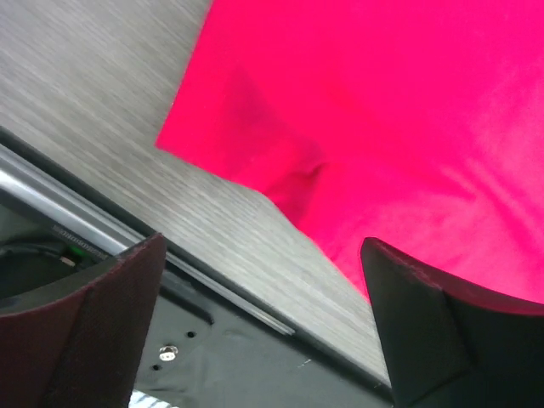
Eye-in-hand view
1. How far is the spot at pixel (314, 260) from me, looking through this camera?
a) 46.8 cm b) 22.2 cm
b
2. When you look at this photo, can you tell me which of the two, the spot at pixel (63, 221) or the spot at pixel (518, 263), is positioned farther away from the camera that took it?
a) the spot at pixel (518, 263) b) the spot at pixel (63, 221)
a
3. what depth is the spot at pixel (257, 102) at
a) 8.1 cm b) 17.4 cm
b
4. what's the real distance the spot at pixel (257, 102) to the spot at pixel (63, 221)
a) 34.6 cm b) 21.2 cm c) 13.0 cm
c
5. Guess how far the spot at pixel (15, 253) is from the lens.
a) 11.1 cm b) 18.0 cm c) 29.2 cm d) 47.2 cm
b
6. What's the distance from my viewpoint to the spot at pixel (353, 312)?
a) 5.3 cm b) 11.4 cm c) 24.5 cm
c
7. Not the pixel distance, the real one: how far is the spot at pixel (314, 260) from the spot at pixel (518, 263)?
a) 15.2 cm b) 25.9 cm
a
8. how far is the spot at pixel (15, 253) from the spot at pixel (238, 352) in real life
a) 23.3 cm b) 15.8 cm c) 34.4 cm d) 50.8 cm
b
